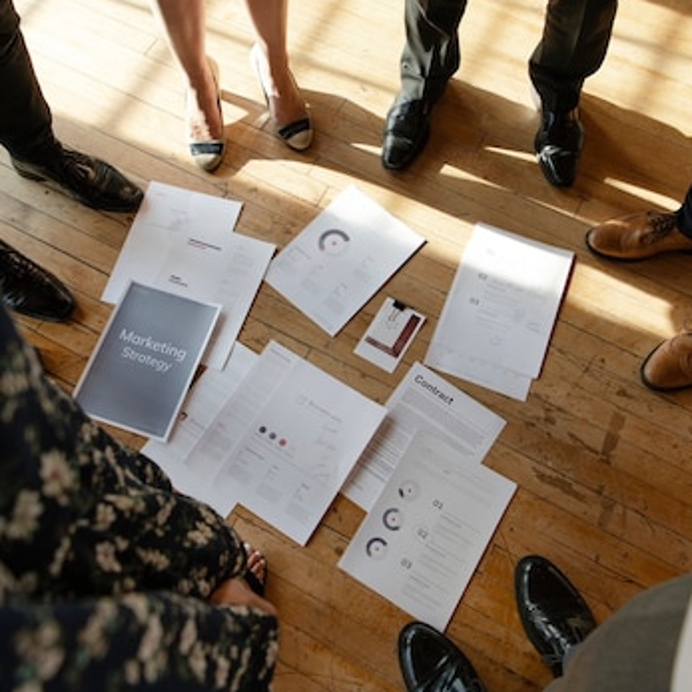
Please compare the black high heel shoe @ (282, 130) and the paper with pie chart @ (429, 529) and say which is nearer to the camera.
the paper with pie chart
Depth-wise, which is further back, point (355, 54) or the white paper document @ (296, 445)?
point (355, 54)
distance the brown leather shoe @ (645, 238) and the white paper document @ (296, 445)
Measure in meters.
0.72 meters
Give an estimate of the distance between the paper with pie chart @ (429, 529) and the black leather dress shoe @ (84, 180). Measure in meters.
0.88 meters
